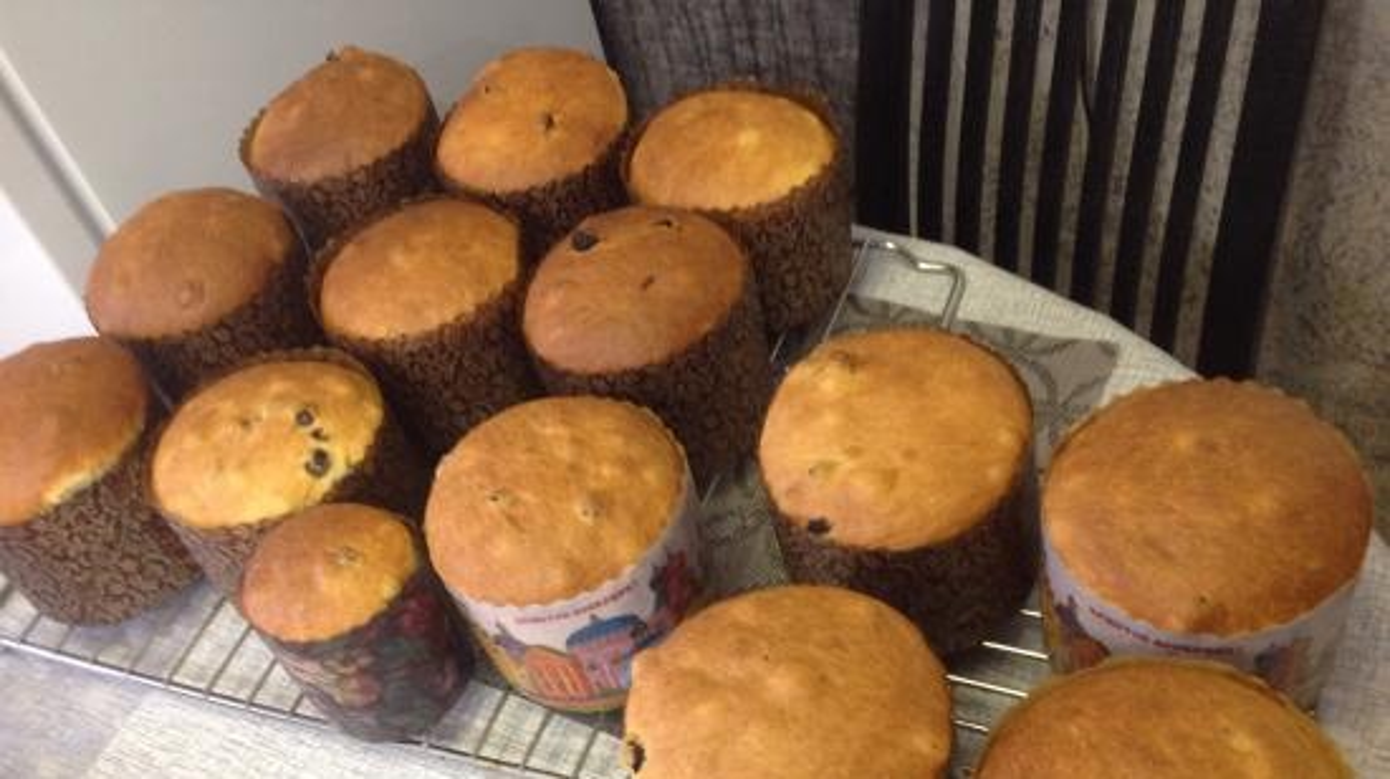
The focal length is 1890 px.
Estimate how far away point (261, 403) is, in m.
0.78
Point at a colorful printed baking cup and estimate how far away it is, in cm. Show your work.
Pixel: (1204, 534)
Endpoints: (1042, 527), (1368, 539)
Size in pixels = √((1368 - 1042)² + (539 - 527)²) = 326 px
Physical size ≈ 11.0 cm
Depth = focal length · physical size / size in pixels = 1890 · 11.0 / 326 = 63.8 cm
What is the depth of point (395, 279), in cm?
81.2
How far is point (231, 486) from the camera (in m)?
0.75
